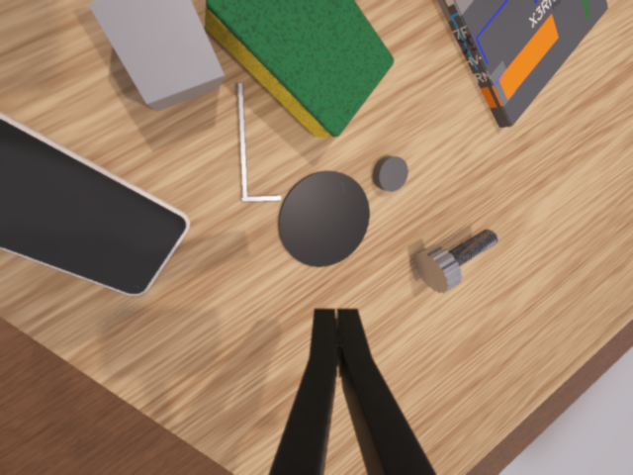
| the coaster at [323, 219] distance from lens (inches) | 9.6 |
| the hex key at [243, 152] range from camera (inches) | 8.0 |
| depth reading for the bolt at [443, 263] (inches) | 10.6 |
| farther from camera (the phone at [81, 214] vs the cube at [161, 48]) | phone |
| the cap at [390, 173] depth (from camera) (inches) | 9.7 |
